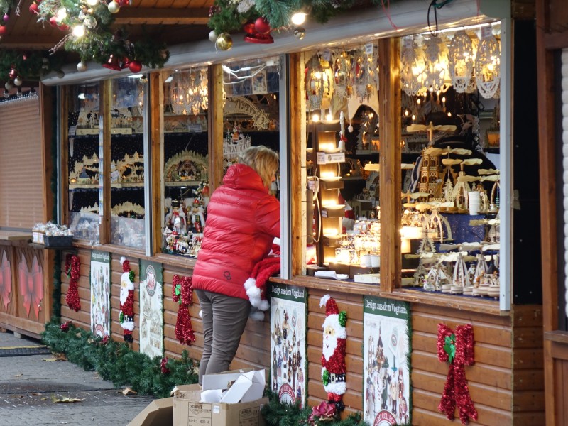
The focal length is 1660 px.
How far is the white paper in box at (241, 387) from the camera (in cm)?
1145.4
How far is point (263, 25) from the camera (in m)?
9.582
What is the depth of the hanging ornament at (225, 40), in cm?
1007.9
